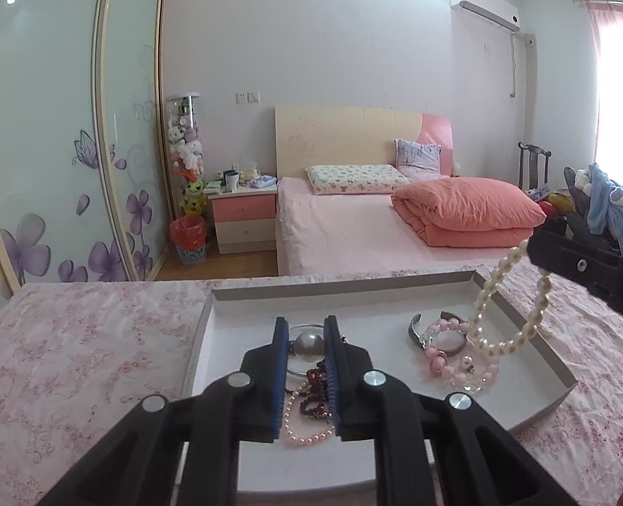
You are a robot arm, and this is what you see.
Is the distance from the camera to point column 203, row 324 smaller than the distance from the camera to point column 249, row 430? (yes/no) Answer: No
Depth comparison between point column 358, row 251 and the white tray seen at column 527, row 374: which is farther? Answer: Point column 358, row 251
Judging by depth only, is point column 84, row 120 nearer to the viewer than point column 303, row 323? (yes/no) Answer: No
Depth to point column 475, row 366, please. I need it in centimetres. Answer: 22.3 cm
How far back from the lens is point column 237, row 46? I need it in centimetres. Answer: 163.0 cm
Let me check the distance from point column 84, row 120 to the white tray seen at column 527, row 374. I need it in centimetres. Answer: 161.9 cm
